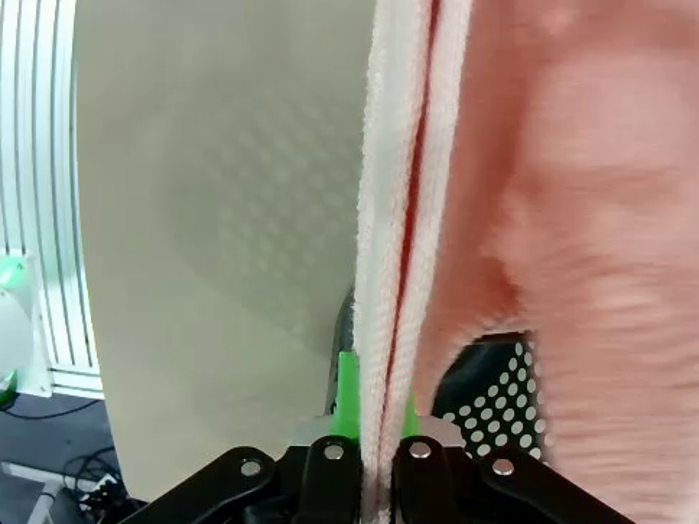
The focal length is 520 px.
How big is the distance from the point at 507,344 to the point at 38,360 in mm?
682

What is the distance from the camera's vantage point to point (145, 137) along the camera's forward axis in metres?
0.477

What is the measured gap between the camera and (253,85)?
469 millimetres

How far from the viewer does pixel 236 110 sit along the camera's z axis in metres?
0.477

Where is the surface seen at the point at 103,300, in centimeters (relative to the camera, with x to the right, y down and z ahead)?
(-27.3, 4.5, 53.5)

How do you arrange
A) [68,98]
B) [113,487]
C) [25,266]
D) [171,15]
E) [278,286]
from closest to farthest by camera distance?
[171,15], [278,286], [68,98], [25,266], [113,487]

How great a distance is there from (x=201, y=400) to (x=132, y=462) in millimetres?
156

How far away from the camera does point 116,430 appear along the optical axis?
1.965ft

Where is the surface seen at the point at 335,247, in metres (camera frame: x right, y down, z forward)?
(-0.014, -0.015, 0.536)

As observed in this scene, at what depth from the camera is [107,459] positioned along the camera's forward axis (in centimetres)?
178.4

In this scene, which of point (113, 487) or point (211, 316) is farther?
point (113, 487)

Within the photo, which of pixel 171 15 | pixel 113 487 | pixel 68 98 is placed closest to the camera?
pixel 171 15

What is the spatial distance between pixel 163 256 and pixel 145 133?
5.08 inches

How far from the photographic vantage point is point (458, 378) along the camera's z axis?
60.7 cm

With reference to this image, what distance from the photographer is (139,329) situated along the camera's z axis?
55.1 cm

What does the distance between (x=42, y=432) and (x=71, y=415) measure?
0.192m

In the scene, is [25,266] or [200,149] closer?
[200,149]

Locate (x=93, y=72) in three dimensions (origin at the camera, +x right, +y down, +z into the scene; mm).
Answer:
(-254, -184, 448)

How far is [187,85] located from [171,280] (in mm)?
203

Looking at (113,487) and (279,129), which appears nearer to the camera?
(279,129)

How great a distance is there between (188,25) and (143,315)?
0.309 meters

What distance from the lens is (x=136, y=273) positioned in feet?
1.730

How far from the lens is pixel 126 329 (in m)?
0.550
